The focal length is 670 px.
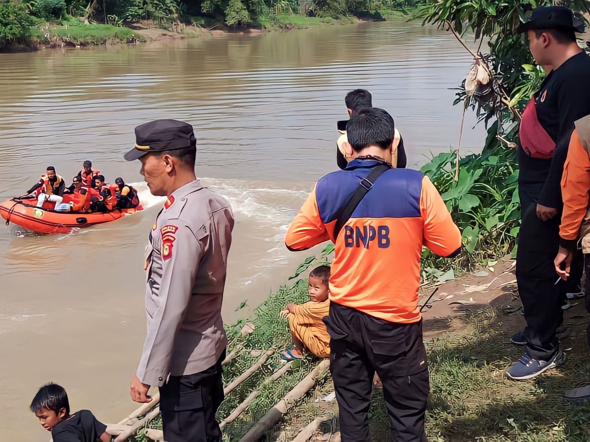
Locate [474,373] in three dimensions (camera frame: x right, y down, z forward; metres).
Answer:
(1.00, 0.86, 3.75)

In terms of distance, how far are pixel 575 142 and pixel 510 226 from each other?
3091 millimetres

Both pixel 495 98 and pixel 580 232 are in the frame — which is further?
pixel 495 98

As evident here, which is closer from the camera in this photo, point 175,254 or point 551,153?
point 175,254

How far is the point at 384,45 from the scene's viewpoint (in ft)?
134

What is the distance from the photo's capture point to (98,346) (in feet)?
22.6

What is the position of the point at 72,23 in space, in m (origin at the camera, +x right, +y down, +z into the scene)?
(-13.77, -12.21, 41.34)

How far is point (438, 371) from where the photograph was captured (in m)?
3.83

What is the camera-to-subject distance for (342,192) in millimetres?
2627

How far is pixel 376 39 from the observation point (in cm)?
4574

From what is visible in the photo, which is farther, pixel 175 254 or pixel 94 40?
pixel 94 40

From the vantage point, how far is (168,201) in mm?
2786

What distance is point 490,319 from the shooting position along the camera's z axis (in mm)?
4548

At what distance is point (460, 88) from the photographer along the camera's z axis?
6.45 meters

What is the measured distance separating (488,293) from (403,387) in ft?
8.63

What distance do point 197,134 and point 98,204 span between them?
261 inches

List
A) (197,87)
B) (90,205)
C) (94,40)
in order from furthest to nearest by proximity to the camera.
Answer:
(94,40)
(197,87)
(90,205)

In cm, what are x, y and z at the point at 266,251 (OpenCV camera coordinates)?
(-42, 44, 975)

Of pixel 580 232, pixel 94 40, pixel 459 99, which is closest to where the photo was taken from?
pixel 580 232

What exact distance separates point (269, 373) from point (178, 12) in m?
46.5

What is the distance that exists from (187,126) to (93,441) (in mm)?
2131

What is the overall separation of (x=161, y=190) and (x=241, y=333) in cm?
279

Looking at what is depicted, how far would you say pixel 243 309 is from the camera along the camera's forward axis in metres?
7.34
